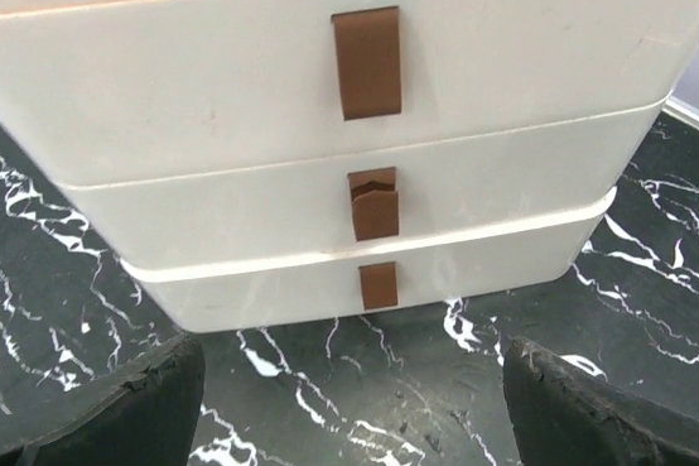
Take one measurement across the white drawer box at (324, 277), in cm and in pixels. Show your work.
Physical size ~ 24.6 cm
Opposite edges: (158, 303), (588, 236)
Size in pixels = sqrt((588 - 158)**2 + (303 - 236)**2) = 435 px
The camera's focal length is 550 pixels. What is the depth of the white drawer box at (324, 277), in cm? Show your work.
Depth = focal length * physical size / size in pixels = 550 * 24.6 / 435 = 31.1 cm
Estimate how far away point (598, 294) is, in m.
0.35
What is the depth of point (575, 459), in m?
0.10
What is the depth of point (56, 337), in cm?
35.3
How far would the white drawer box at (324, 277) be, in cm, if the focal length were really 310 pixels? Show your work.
Depth = focal length * physical size / size in pixels = 310 * 24.6 / 435 = 17.5 cm
